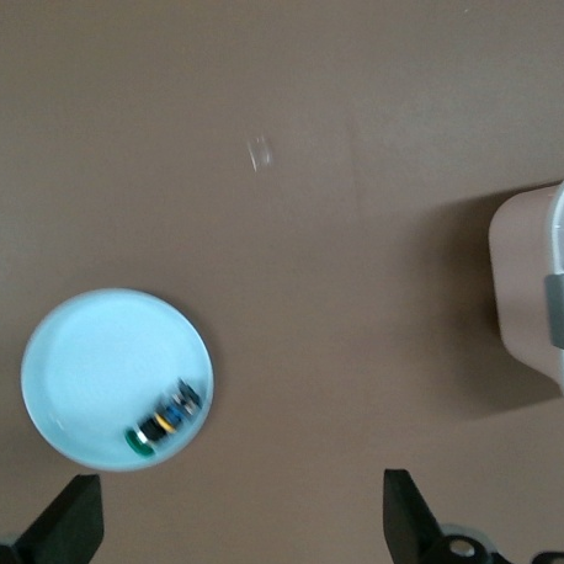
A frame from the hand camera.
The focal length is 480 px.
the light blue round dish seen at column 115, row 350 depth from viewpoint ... 49.2 cm
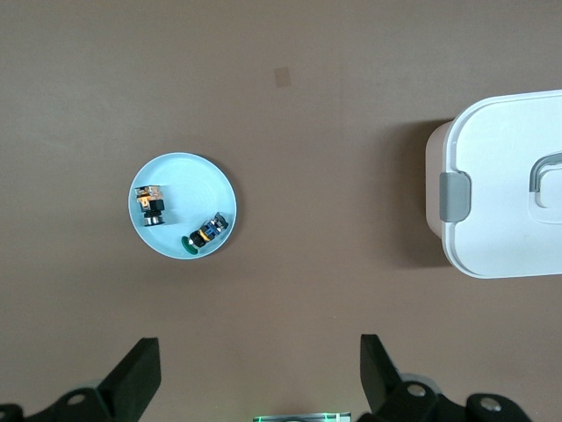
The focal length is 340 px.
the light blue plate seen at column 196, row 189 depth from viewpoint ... 59.1 cm
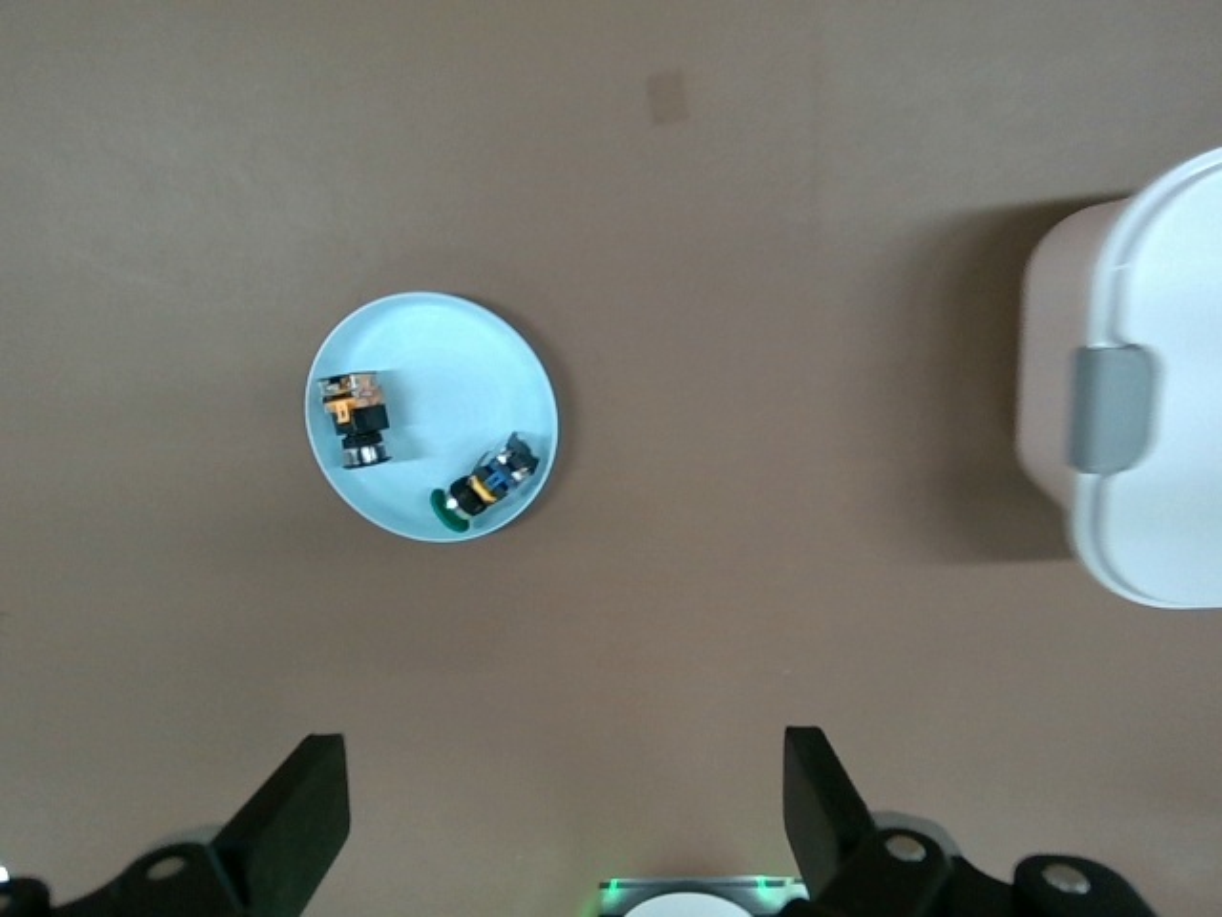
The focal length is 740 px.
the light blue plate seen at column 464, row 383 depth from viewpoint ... 54.2 cm
